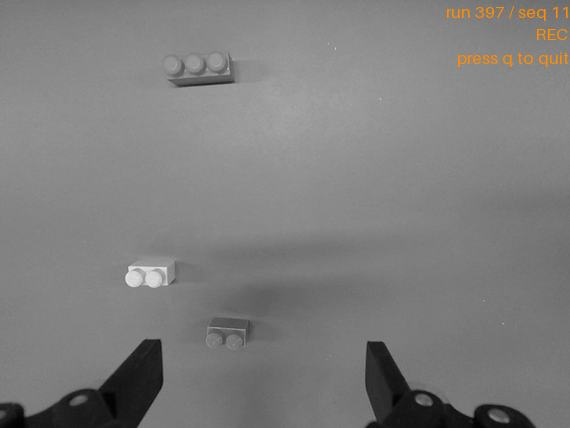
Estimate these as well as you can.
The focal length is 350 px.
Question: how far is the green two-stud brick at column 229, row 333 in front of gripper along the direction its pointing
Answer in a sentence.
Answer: For the fingertips to be even with the green two-stud brick at column 229, row 333, the arm must advance 377 millimeters.

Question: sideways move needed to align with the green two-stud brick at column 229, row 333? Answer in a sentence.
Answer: Laterally, the green two-stud brick at column 229, row 333 lies away from the gripper tips by 84 millimeters to the left.

